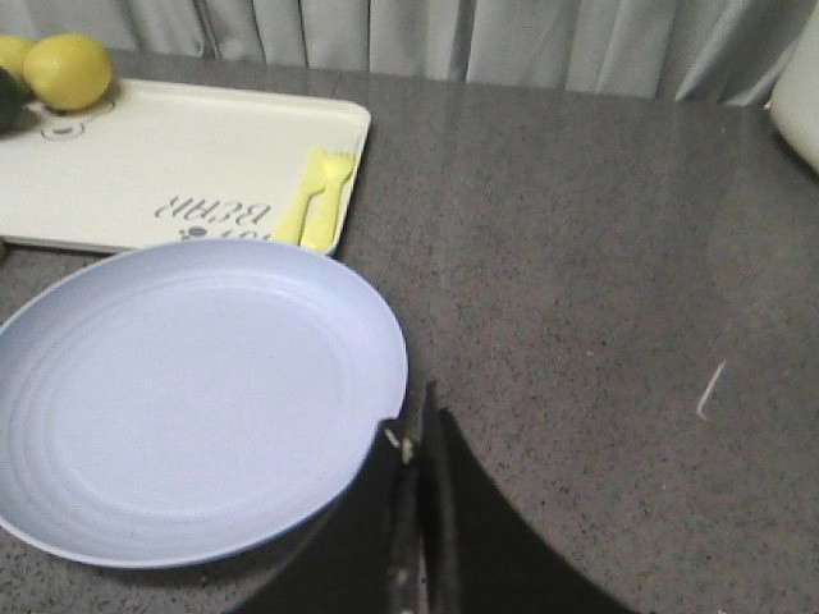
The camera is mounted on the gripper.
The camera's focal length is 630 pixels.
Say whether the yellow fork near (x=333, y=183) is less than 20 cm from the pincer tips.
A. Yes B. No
B
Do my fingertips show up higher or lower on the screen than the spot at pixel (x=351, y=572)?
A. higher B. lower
A
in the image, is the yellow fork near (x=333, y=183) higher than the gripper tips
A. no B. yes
B
